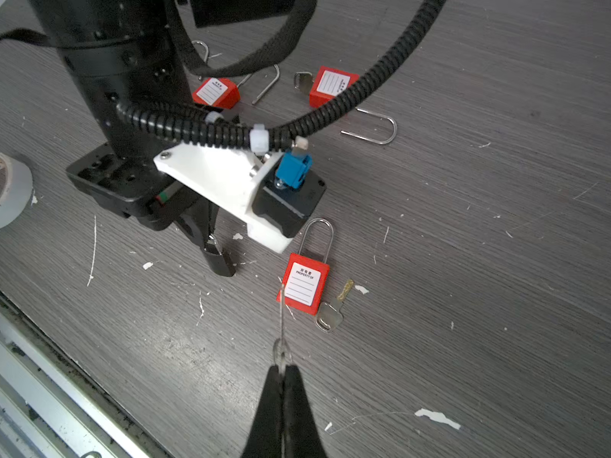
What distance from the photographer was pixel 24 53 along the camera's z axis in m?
0.37

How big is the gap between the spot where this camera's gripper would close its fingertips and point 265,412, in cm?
1.9

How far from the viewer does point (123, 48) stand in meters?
0.11

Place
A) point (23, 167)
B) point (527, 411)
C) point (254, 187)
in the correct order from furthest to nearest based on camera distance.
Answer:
1. point (23, 167)
2. point (527, 411)
3. point (254, 187)

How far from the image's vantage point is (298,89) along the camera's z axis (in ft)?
1.04

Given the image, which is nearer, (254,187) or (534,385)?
(254,187)

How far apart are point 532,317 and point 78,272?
1.507 feet

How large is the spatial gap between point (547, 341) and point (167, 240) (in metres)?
0.37

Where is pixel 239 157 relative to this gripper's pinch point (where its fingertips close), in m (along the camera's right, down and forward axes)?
(-0.026, -0.087, 0.042)

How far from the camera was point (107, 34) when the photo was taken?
10.8 cm

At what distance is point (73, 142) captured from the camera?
1.050 feet

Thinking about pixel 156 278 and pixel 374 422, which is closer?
pixel 374 422

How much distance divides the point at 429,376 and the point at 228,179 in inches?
8.97

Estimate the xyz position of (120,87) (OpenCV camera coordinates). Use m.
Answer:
(-0.092, -0.066, 0.121)

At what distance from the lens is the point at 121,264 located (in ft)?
0.90

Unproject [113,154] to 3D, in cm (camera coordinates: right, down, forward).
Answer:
(-12.3, -4.5, 15.5)

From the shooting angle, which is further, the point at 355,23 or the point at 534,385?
the point at 355,23

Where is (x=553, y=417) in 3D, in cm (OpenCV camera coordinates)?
(19.5, 14.0, 22.2)

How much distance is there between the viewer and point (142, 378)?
0.24 metres

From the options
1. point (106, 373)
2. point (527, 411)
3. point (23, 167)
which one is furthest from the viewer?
point (23, 167)

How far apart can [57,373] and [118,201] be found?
0.25 m

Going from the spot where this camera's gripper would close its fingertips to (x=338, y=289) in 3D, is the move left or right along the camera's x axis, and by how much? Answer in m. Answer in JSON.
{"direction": "right", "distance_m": 0.040}

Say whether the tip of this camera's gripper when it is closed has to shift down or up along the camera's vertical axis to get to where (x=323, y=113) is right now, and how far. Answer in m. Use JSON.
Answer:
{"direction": "up", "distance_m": 0.100}

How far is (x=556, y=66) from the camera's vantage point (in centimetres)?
30.5

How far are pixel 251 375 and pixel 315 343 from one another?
67 mm

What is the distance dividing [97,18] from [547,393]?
374mm

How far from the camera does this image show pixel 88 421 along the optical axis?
0.23 m
